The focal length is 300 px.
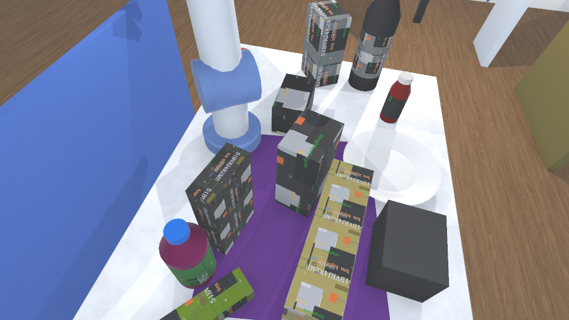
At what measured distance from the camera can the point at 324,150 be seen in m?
0.438

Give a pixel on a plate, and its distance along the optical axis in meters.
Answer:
[395,166], 0.632 meters

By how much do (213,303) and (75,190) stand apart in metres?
0.462

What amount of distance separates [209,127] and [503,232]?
1.310 meters

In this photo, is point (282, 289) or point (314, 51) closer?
point (282, 289)

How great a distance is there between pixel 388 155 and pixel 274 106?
0.267 metres

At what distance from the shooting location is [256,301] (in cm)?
46.0

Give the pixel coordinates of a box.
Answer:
[223,197]

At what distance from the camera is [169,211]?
0.546 m

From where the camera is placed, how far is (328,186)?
0.418 m

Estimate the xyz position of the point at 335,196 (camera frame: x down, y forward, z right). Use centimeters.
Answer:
(5.0, 40.8, 6.9)

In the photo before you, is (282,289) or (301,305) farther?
(282,289)

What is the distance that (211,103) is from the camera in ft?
1.674

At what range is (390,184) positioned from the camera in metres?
0.602

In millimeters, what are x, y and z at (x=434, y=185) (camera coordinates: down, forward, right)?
(49, 588, 292)

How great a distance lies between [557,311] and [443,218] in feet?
3.501

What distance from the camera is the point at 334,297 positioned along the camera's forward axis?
32.8 cm

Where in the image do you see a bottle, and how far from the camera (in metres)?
(397, 98), 0.660 metres

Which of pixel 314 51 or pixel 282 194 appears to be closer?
pixel 282 194

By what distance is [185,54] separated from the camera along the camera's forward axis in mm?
1947
